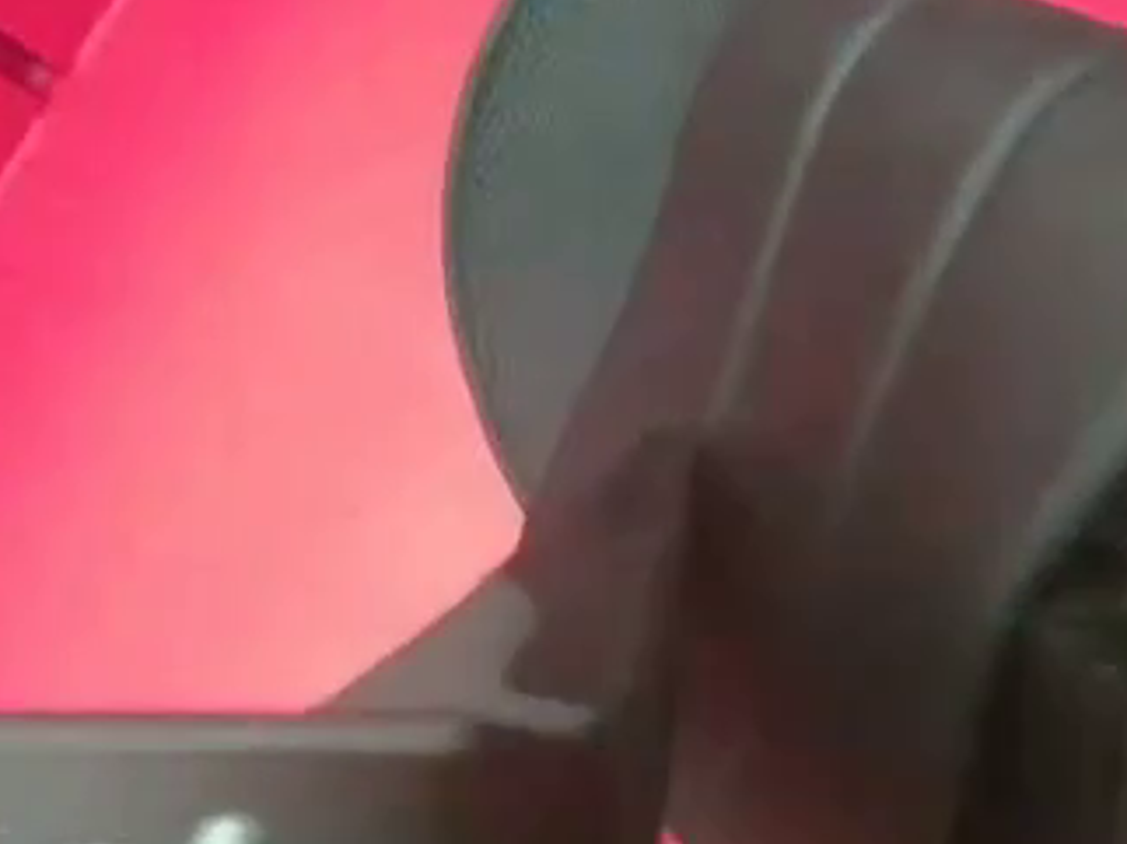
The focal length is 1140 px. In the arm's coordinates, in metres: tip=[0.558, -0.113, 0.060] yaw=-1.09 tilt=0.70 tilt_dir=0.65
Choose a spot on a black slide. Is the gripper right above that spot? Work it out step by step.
Black slide: pixel (733, 225)
Going straight down, the gripper lands at: (800, 458)
Error right in the image ≈ -0.005 m
Error up in the image ≈ 0.018 m
Image right, in the arm's axes = (cos(yaw), sin(yaw)) = (cos(-1.09), sin(-1.09)) = (0.462, -0.887)
Image up, in the arm's axes = (-sin(yaw), cos(yaw)) = (0.887, 0.462)
Move = error right · image right + error up · image up = -0.005 · (0.462, -0.887) + 0.018 · (0.887, 0.462) = (0.014, 0.013) m
New position = tip + move = (0.558, -0.113) + (0.014, 0.013) = (0.572, -0.100) m
Distance to move = √(0.014² + 0.013²) = 0.019 m
Lined up (within 0.02 m)? 0.019 < 0.02, so yes
